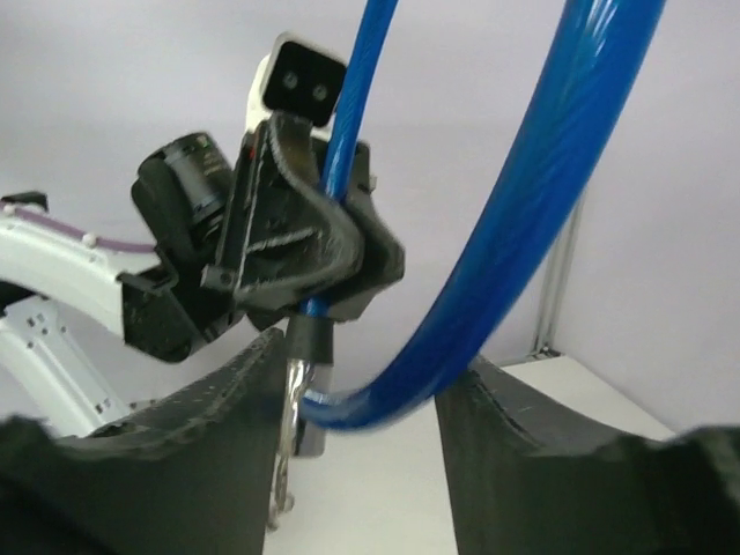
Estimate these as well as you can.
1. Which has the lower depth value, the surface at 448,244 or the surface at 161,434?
The surface at 161,434
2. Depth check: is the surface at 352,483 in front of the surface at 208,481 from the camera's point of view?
Nope
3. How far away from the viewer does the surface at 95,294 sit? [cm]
37.1 cm
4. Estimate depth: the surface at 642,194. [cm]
81.6 cm
